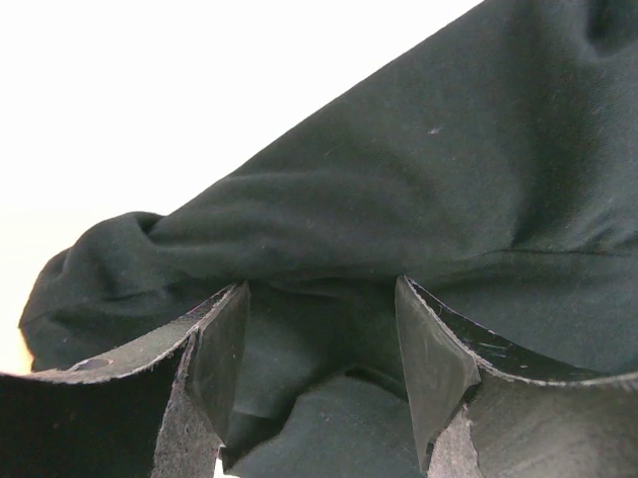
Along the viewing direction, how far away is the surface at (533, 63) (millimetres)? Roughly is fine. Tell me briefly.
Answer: I'd estimate 117 millimeters.
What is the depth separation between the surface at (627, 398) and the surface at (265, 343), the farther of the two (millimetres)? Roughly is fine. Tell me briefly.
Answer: It's 111 millimeters farther away.
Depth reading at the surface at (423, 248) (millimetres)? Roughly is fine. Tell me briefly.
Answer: About 127 millimeters from the camera.
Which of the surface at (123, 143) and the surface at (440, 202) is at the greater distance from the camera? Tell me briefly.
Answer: The surface at (123, 143), I'd say.
